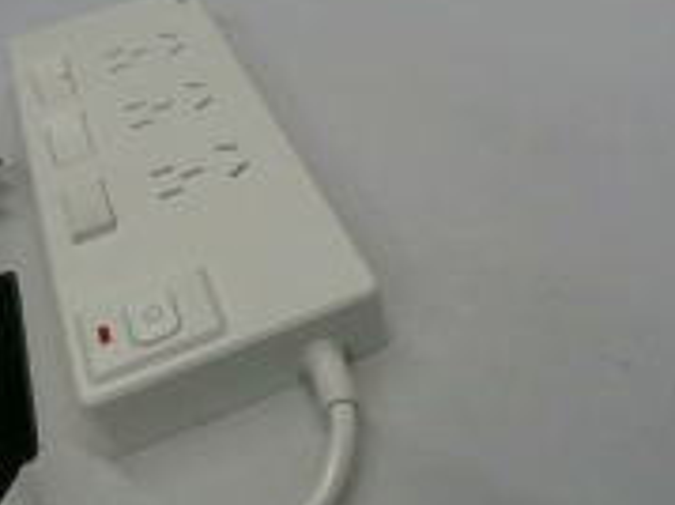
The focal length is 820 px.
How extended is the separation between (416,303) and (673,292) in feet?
0.246

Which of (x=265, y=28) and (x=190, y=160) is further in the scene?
(x=265, y=28)

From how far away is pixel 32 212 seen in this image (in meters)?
0.305

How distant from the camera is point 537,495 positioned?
20.0 centimetres

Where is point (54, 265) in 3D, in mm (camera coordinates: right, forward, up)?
(-85, 248, -4)

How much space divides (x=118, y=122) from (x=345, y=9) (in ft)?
0.446

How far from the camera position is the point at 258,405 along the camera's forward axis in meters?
0.231

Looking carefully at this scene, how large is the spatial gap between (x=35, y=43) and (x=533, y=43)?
0.211 meters

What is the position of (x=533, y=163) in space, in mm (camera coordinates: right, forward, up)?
(69, 287, 31)

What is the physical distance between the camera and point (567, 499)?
0.198 m

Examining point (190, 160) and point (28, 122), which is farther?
point (28, 122)

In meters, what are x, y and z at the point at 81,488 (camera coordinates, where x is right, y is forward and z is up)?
(-0.068, 0.219, -0.063)

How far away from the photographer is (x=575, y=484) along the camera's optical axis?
7.92 inches

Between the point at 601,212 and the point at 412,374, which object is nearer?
the point at 412,374

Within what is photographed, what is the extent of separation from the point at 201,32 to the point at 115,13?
49 millimetres

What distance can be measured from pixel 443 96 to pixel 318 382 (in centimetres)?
14.8

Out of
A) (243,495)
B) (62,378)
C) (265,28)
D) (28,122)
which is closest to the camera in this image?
(243,495)

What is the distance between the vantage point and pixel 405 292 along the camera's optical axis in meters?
0.253

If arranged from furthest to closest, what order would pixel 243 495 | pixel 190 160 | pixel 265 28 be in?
pixel 265 28
pixel 190 160
pixel 243 495

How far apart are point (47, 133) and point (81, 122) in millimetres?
13

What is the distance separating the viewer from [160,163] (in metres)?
0.275

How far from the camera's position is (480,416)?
0.218 meters

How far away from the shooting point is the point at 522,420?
216 mm
